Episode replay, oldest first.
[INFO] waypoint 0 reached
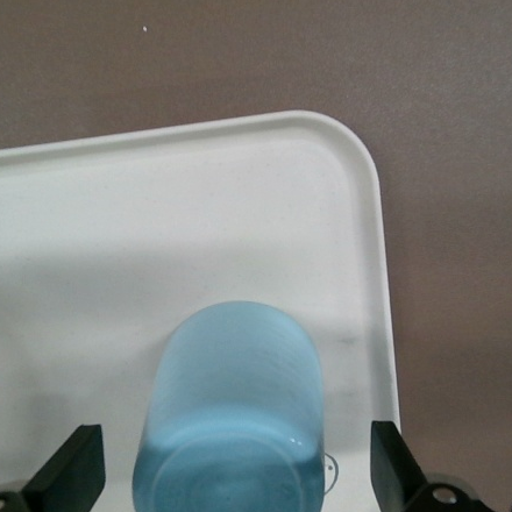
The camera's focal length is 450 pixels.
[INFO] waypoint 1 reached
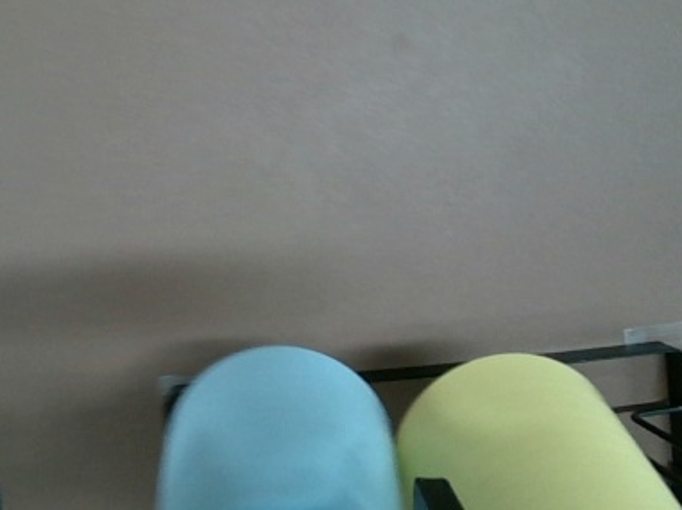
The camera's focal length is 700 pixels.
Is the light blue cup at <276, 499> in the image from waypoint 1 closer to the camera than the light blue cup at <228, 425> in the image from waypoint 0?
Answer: no
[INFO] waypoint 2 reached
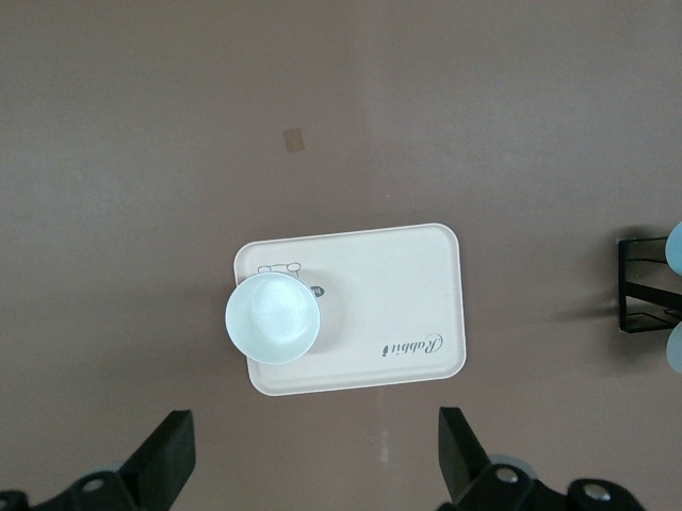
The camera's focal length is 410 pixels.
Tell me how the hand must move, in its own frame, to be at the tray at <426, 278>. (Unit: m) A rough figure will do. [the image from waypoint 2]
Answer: right by 0.12 m, then up by 0.00 m, then forward by 0.41 m
